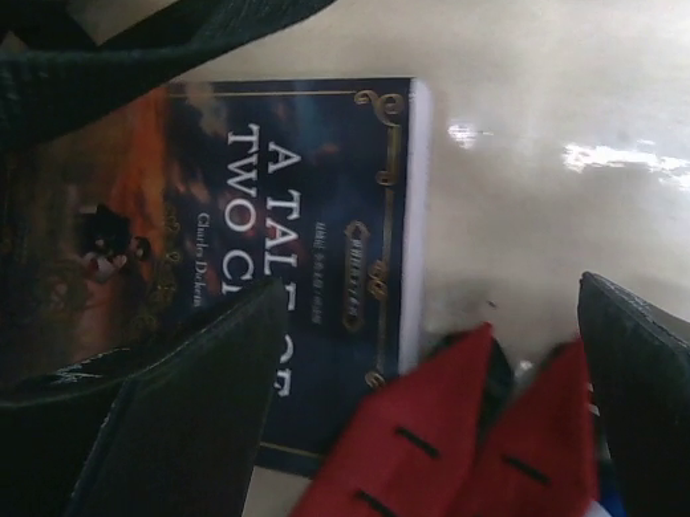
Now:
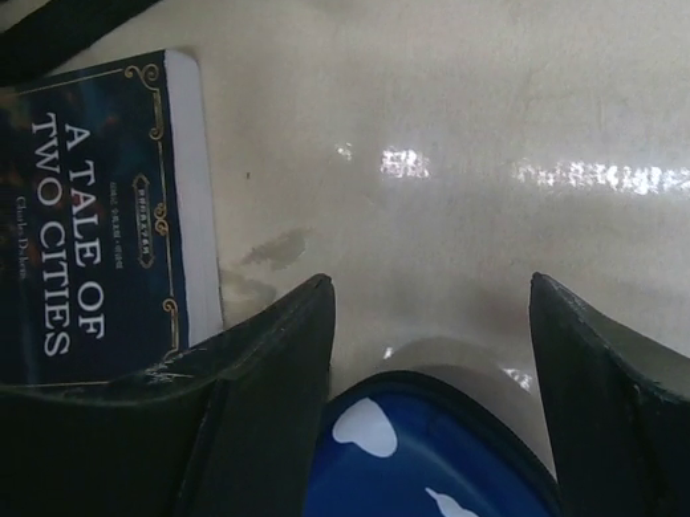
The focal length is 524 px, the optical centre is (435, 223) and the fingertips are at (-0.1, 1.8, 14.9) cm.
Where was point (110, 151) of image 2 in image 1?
[322, 186]
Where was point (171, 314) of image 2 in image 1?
[376, 391]
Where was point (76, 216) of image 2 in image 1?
[269, 251]
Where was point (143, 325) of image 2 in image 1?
[338, 394]
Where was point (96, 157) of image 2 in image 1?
[303, 188]
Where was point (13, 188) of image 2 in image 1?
[196, 202]
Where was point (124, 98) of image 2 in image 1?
[349, 127]
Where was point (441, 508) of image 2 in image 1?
out of view
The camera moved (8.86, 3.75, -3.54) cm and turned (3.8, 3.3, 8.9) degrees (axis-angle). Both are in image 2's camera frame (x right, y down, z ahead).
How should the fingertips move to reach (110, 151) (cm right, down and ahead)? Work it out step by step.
Same point in image 1: (322, 186)
Lens distortion: small
With the camera's turn undone = (322, 186) rotated by (-3.8, -3.3, -8.9) degrees = (289, 241)
Parallax in x = 289 - 110 = 179 px
Pixels from centre = 289 - 435 = -146 px
Depth = (focal length × move right - pixels from centre × move ahead) / parallax = (524 × 8.86 - (-146) × (-3.54)) / 179 = (4642.64 - 516.84) / 179 = 4125.8 / 179 = 23.0 cm
Right of the camera = (x - centre x) × depth / focal length = (110 - 435) × 23.0 / 524 = -14.3 cm
Down from the camera = (y - centre y) × depth / focal length = (151 - 223) × 23.0 / 524 = -3.2 cm
Offset = (right, down, depth) - fingertips = (-14.3, -3.2, 23.0) - (-0.1, 1.8, 14.9) = (-14.2, -5.0, 8.1) cm
Is that point where the fingertips would close? no
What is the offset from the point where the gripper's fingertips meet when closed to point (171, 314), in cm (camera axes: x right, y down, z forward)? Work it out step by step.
Same point in image 1: (376, 391)
Lens distortion: small
With the camera's turn undone = (376, 391) rotated by (-3.8, -3.3, -8.9) degrees = (374, 441)
Parallax in x = 374 - 171 = 203 px
Pixels from centre = 374 - 435 = -61 px
Depth = (focal length × move right - pixels from centre × move ahead) / parallax = (524 × 8.86 - (-61) × (-3.54)) / 203 = (4642.64 - 215.94) / 203 = 4426.7 / 203 = 21.8 cm
Right of the camera ≈ -11.1 cm
Down from the camera ≈ 3.9 cm
Offset = (right, down, depth) - fingertips = (-11.1, 3.9, 21.8) - (-0.1, 1.8, 14.9) = (-11.0, 2.1, 6.9) cm
Is that point where the fingertips would close? no
